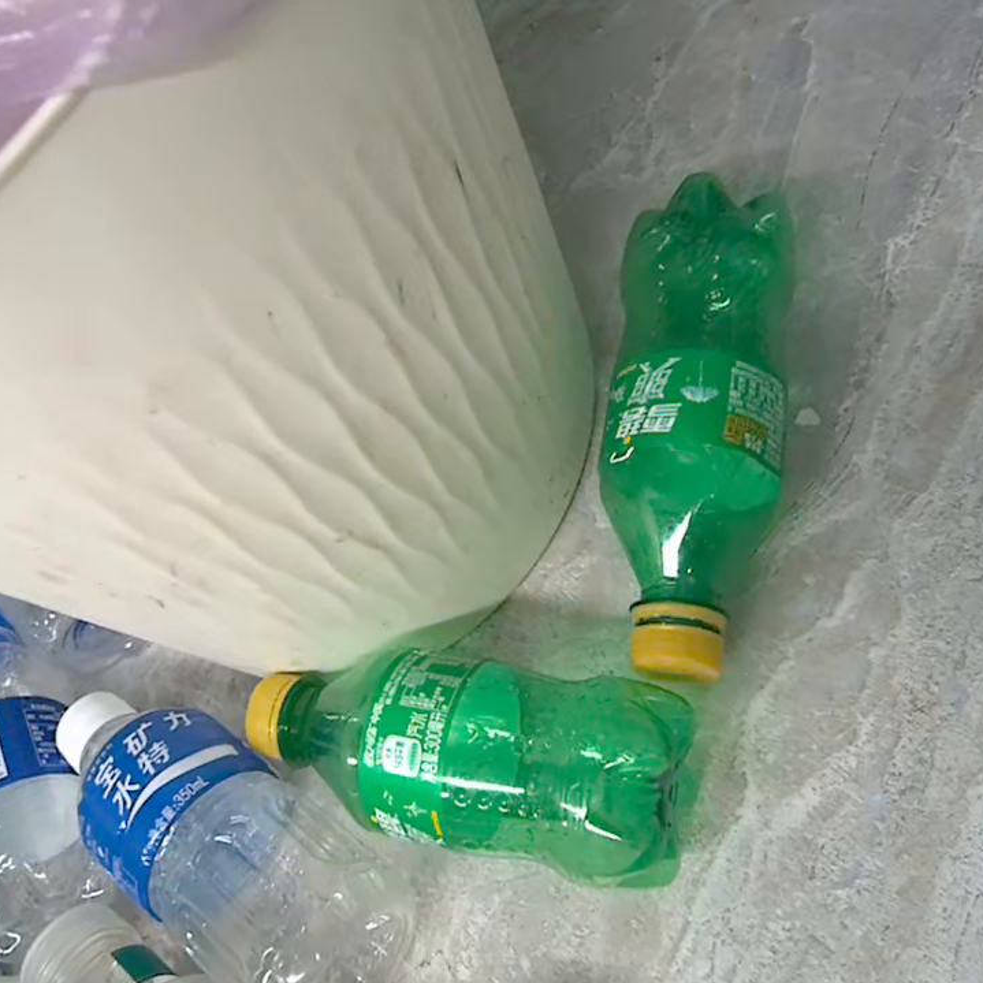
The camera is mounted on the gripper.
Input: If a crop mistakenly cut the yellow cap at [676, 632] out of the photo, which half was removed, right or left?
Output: Right
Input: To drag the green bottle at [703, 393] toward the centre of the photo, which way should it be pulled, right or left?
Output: Left
